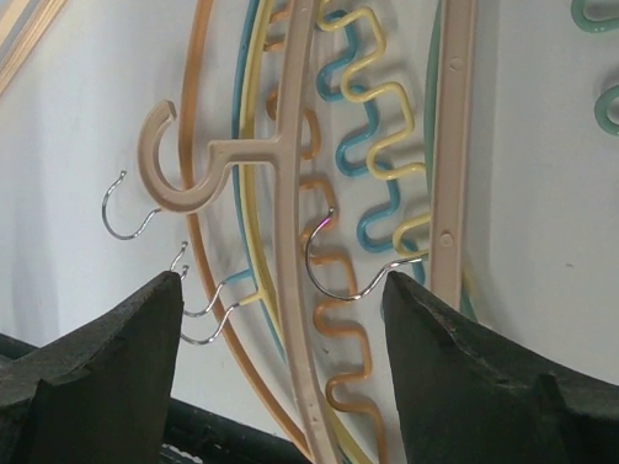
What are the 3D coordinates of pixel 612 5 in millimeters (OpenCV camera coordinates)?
(136, -102, 239)

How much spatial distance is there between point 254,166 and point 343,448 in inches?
7.05

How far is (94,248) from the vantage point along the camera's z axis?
0.483m

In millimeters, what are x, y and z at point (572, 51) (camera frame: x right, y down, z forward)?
(123, -85, 250)

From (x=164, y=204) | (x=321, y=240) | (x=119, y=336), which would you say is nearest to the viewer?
(x=119, y=336)

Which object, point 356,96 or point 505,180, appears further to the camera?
point 356,96

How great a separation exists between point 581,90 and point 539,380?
0.707ft

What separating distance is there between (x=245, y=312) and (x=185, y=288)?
6.6 cm

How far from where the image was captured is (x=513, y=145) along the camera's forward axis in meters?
0.269

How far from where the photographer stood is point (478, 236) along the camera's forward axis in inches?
11.14

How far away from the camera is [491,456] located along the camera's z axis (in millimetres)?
74

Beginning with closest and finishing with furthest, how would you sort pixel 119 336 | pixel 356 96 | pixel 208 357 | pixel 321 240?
pixel 119 336 < pixel 356 96 < pixel 321 240 < pixel 208 357

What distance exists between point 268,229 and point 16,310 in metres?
0.381

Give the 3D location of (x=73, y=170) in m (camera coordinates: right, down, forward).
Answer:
(-0.226, -0.059, 0.496)

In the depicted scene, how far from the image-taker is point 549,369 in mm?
84

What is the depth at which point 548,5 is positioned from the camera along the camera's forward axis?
254mm

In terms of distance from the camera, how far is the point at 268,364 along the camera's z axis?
36.9 cm

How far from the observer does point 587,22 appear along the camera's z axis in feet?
0.790

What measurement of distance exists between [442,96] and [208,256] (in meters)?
0.213

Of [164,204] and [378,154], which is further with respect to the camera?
[164,204]

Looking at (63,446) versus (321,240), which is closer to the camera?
(63,446)

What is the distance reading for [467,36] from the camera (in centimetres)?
25.4

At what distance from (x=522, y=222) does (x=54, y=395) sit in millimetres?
247
